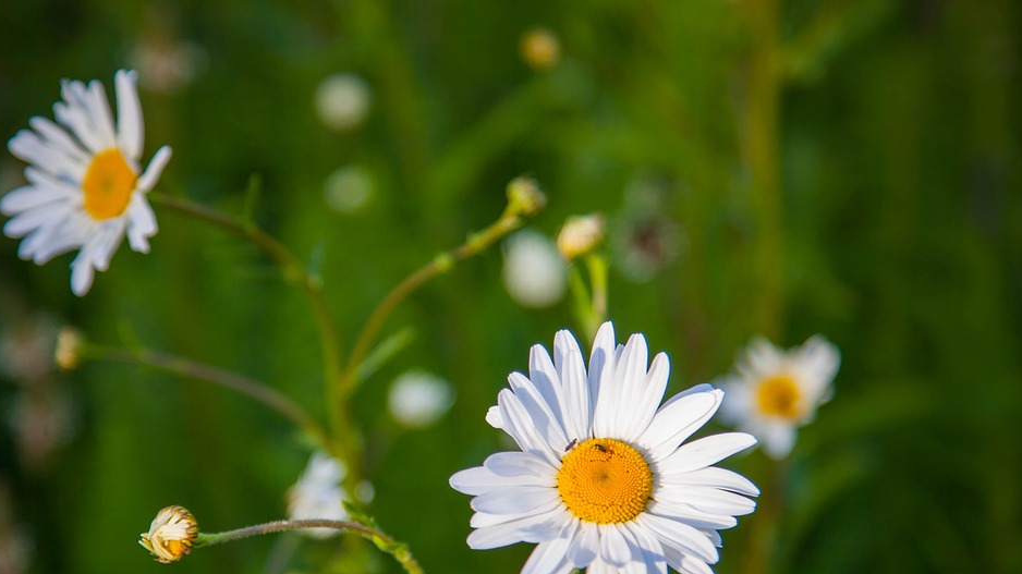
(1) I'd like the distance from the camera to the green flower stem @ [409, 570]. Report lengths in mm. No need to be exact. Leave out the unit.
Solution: 135
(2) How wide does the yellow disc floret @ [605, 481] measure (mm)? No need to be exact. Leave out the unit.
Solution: 11
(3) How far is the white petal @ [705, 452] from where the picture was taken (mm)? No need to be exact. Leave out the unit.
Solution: 139
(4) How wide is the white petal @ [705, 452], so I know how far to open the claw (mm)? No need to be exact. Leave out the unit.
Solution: 3
